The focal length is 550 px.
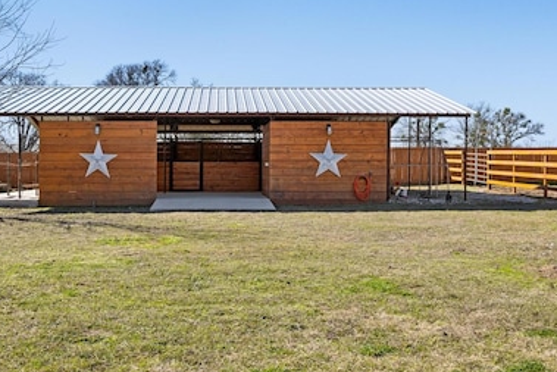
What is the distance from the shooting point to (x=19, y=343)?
11.6ft

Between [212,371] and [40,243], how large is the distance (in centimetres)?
538

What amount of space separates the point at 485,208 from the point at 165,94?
9360 millimetres

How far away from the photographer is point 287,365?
3.24 m

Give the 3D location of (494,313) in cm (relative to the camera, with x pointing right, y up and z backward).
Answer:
(167, -98, -435)

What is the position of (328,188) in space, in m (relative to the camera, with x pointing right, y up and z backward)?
(1.28, -0.06, -14.14)

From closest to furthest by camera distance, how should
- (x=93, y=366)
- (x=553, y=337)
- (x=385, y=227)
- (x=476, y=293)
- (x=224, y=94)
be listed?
(x=93, y=366), (x=553, y=337), (x=476, y=293), (x=385, y=227), (x=224, y=94)

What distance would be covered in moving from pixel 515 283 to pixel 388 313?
71.8 inches

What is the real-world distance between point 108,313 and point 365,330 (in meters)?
1.93

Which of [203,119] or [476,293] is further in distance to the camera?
[203,119]

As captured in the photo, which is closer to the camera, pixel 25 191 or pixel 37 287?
pixel 37 287

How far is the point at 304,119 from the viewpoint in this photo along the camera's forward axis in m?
14.6

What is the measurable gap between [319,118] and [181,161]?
549 centimetres

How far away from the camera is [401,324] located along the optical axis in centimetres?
406

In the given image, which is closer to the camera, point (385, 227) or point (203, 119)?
point (385, 227)

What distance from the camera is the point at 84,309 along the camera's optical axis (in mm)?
4296

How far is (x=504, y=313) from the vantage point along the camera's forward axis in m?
4.36

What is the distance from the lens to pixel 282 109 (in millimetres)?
14313

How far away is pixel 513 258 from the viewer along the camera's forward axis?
6.75 meters

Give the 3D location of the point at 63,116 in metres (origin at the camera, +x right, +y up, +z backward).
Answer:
(-5.60, 1.81, -14.09)

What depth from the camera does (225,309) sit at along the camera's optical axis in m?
4.34

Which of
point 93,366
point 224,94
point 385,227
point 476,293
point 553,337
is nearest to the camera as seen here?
point 93,366

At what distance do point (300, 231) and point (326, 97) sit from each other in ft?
26.3
